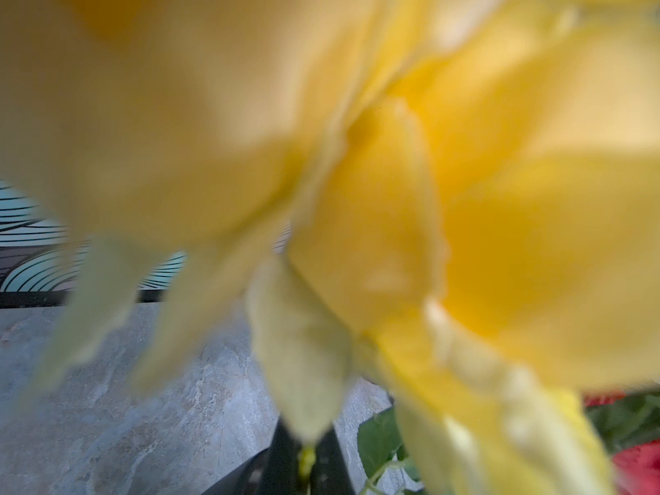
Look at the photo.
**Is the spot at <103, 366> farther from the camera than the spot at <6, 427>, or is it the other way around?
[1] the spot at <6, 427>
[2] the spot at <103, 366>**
[2] the spot at <103, 366>

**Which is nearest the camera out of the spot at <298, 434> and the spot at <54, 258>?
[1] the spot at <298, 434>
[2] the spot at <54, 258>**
[1] the spot at <298, 434>

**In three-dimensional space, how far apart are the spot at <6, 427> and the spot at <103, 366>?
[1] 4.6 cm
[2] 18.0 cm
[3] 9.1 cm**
[3] 9.1 cm

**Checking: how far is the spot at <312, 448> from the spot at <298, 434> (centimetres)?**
0.6 cm

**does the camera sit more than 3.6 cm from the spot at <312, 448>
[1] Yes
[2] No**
[1] Yes

